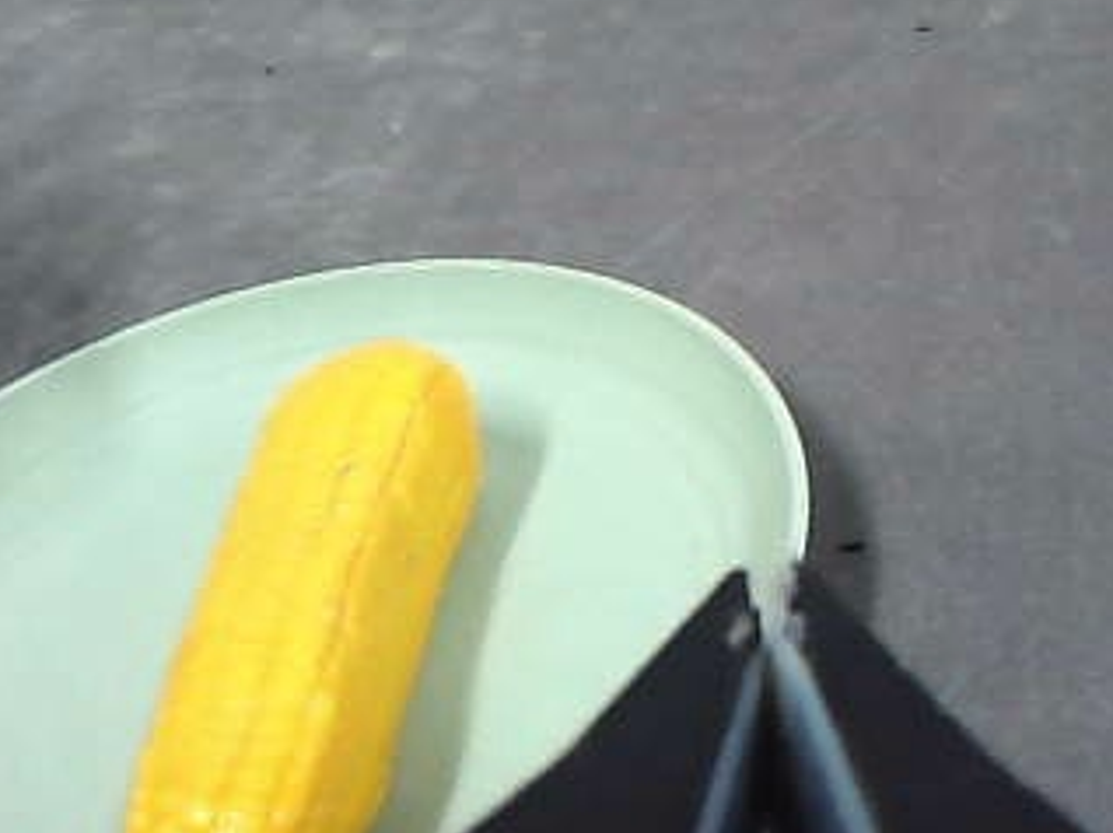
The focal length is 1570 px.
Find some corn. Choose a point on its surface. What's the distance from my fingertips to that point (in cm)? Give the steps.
Where the fingertips would meet: pixel (768, 607), depth ≈ 13.4 cm
Corn: pixel (264, 771), depth ≈ 23.7 cm
Forward = object depth - fingertip depth = 23.7 - 13.4 = 10.3 cm
Right of the fingertips ≈ -7.5 cm
Down from the fingertips ≈ 4.4 cm
Straight-line distance = √(forward² + right² + down²) = √(10.3² + (-7.5)² + 4.4²) = 13.5 cm
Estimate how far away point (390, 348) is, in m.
0.323
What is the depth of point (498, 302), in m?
0.368
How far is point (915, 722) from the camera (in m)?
0.101
